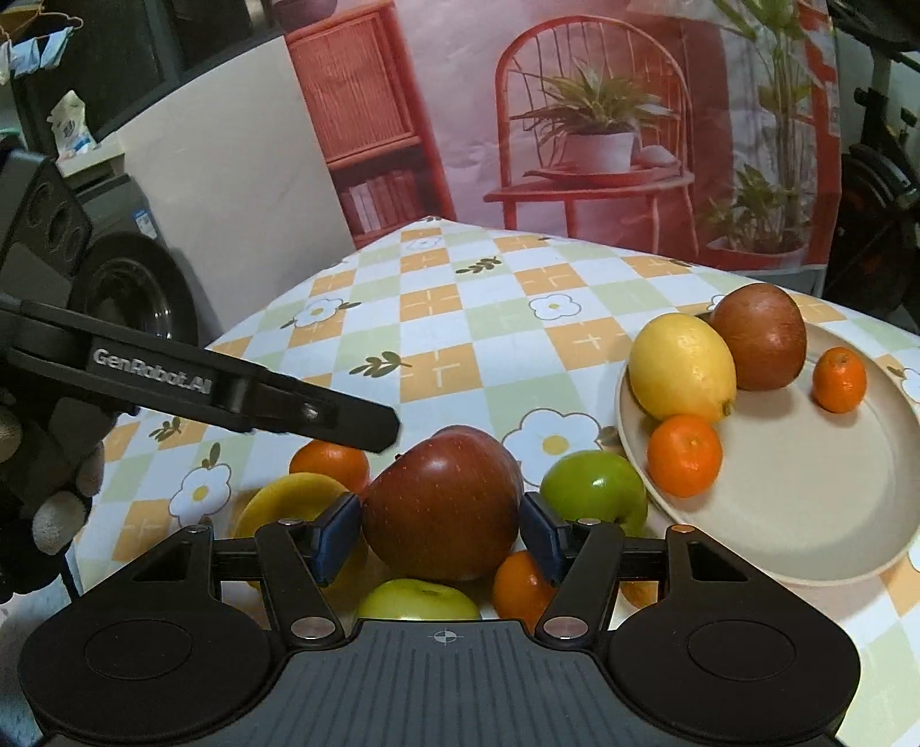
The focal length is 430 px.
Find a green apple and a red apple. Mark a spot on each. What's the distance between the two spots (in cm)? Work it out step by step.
Green apple: at (589, 483), depth ≈ 15.1 cm
Red apple: at (442, 509), depth ≈ 13.4 cm
Gap in the image plane ≈ 5.5 cm
Depth gap = 15.1 − 13.4 = 1.7 cm
Distance = √(gap in the image plane² + depth gap²) = √(5.5² + 1.7²) = 5.8 cm
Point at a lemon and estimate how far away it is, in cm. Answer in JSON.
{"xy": [682, 366], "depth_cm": 17.7}
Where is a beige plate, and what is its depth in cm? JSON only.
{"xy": [797, 493], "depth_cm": 15.2}
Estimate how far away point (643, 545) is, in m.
0.09
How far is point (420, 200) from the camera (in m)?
0.76
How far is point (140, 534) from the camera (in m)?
0.24
